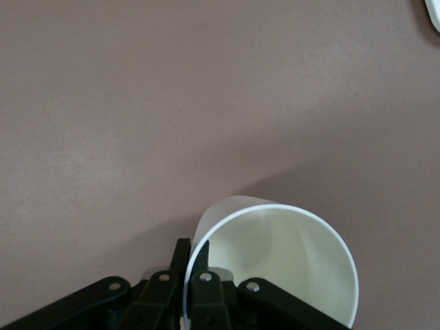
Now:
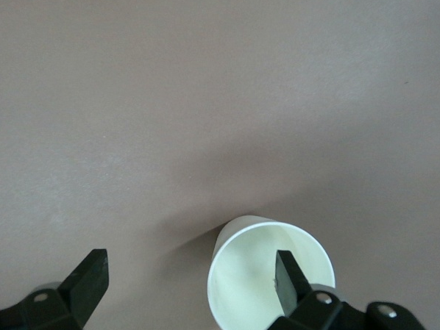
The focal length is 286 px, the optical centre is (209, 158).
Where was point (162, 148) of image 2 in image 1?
[122, 148]
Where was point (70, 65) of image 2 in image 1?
[38, 67]
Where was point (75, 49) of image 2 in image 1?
[43, 52]
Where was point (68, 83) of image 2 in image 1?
[36, 84]
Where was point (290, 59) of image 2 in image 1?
[247, 68]
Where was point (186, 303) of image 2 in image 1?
hidden
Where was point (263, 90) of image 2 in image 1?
[220, 97]
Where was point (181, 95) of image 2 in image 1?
[142, 100]
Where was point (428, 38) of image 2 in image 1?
[380, 53]
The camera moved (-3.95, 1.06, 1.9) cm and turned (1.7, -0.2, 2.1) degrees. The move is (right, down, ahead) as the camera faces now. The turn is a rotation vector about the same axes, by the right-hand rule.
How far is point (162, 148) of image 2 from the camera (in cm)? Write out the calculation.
Match in image 1: (122, 148)
Lens distortion: small
Corrected for the turn = (122, 148) rotated by (-1.7, 0.2, -2.1) degrees = (123, 160)
Parallax in x = 123 - 162 = -39 px
Pixels from centre = 123 - 209 = -86 px
Depth = (focal length * move right - pixels from centre * move ahead) / parallax = (286 * (-3.95) - (-86) * 1.9) / (-39) = (-1129.7 - (-163.4)) / (-39) = -966.3 / (-39) = 24.8 cm
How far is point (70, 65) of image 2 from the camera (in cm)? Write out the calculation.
Match in image 1: (38, 67)
Lens distortion: small
Corrected for the turn = (38, 67) rotated by (-1.7, 0.2, -2.1) degrees = (38, 83)
Parallax in x = 38 - 70 = -32 px
Pixels from centre = 38 - 209 = -171 px
Depth = (focal length * move right - pixels from centre * move ahead) / parallax = (286 * (-3.95) - (-171) * 1.9) / (-32) = (-1129.7 - (-324.9)) / (-32) = -804.8 / (-32) = 25.1 cm
